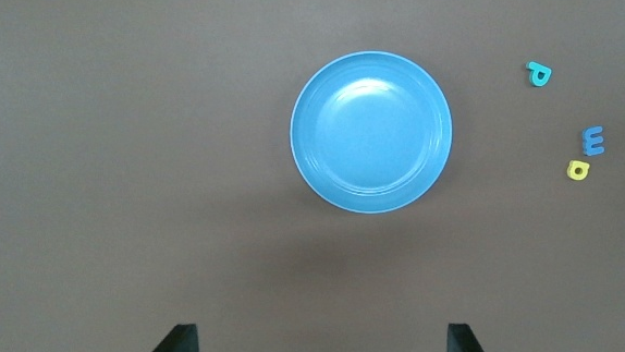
**Question:** Tell me the gap between the fingertips and the blue plate at pixel (370,132).
**Answer:** Roughly 38.7 centimetres

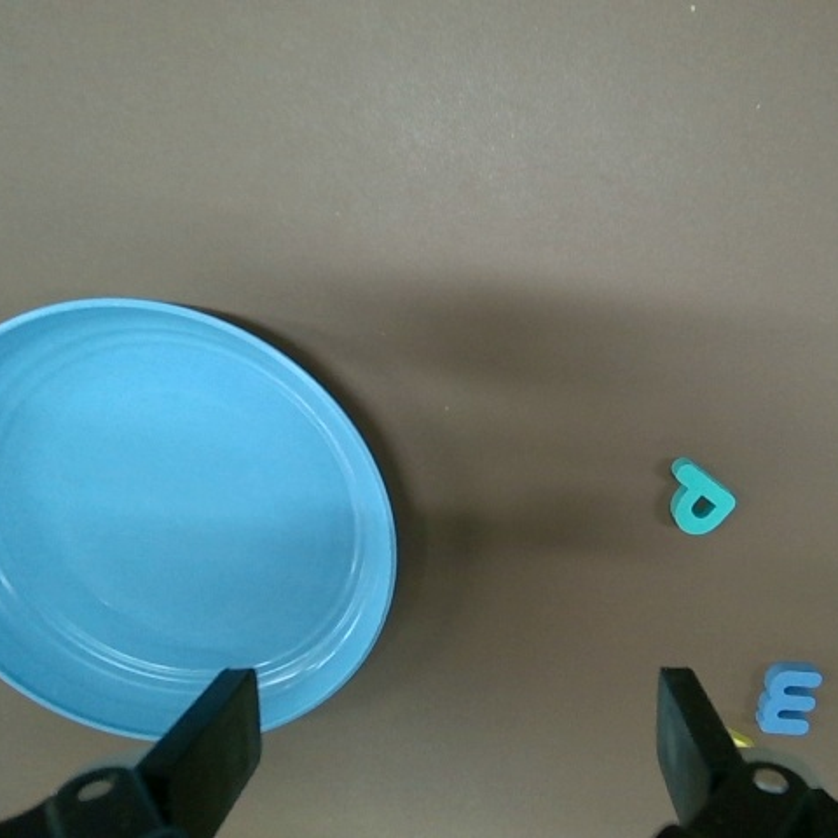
**Question:** Tell me the gap between the fingertips and the blue plate at pixel (149,507).
**Answer:** Roughly 19.1 centimetres

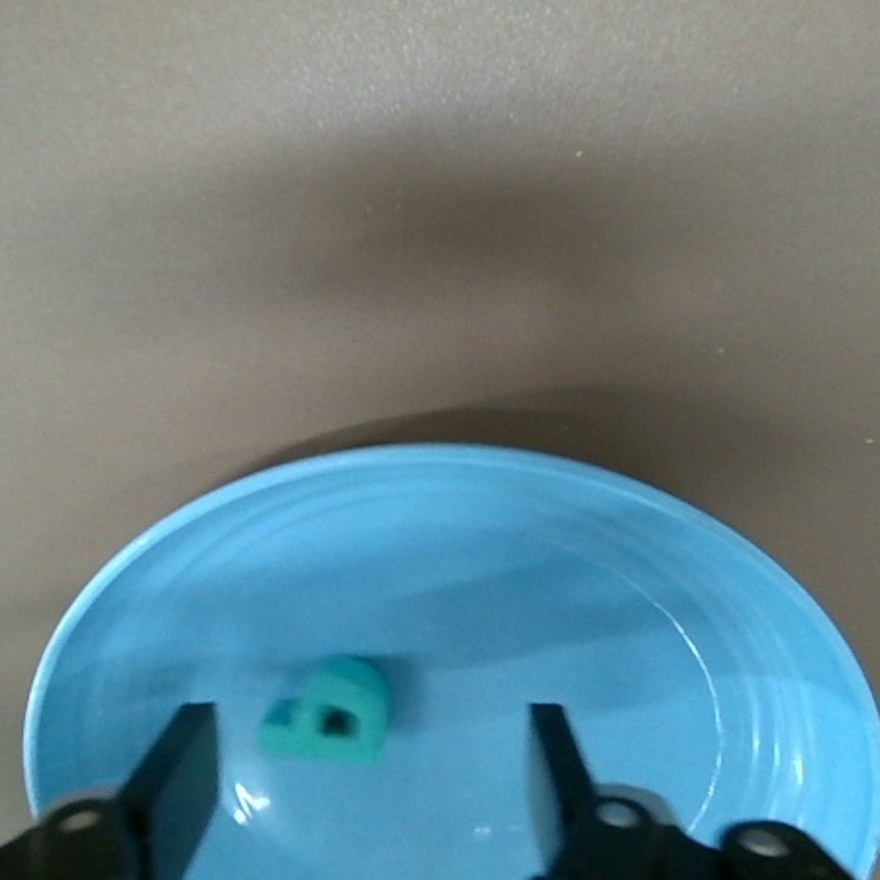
**Question:** Tell me the gap between the fingertips and the blue plate at pixel (728,639).
**Answer:** Roughly 8.2 centimetres

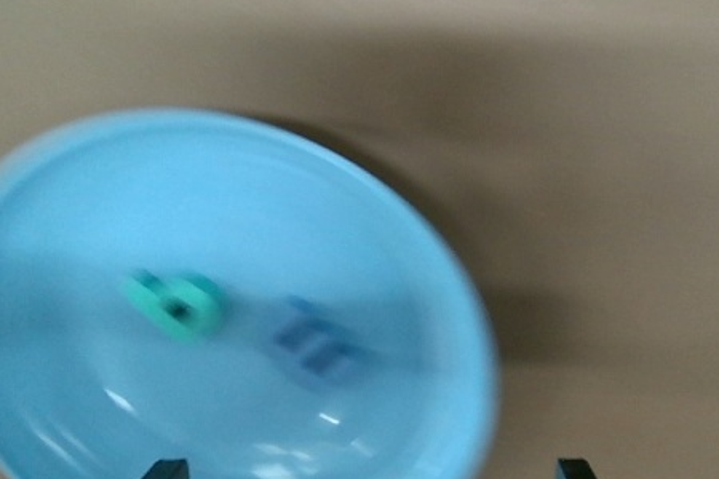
**Question:** Tell me the gap between the fingertips and the blue plate at pixel (42,249).
**Answer:** Roughly 14.6 centimetres

